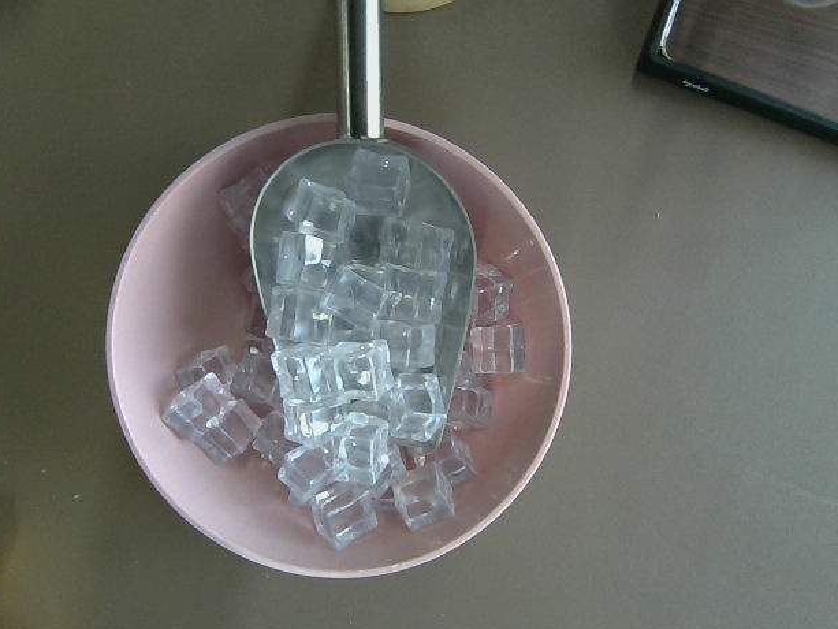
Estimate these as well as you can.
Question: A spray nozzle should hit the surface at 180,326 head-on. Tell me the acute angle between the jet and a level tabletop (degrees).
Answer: 19

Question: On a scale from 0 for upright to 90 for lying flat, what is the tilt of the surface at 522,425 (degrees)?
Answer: 10

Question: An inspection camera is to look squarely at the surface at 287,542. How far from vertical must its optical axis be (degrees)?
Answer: 81

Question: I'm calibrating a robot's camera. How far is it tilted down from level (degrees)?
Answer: 87

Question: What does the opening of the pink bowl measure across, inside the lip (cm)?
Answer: 19.2

